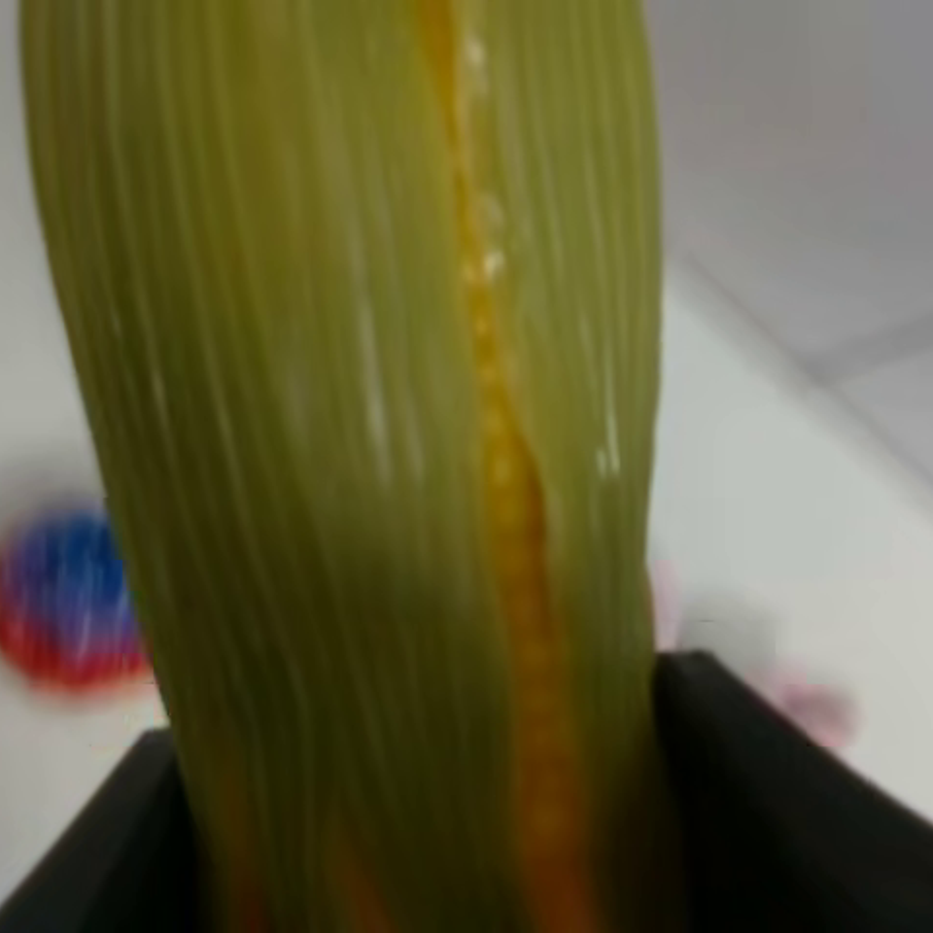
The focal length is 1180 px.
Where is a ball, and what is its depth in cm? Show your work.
Position in the image: (59, 605)
Edge pixels: (29, 523), (77, 691)
Apparent size = sqrt((77 - 29)**2 + (691 - 523)**2) = 175 px
True size ~ 5.2 cm
Distance = focal length * true size / apparent size = 1180 * 5.2 / 175 = 35.1 cm
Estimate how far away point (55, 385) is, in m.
0.42
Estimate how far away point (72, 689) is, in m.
0.36
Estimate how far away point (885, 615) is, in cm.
49.3
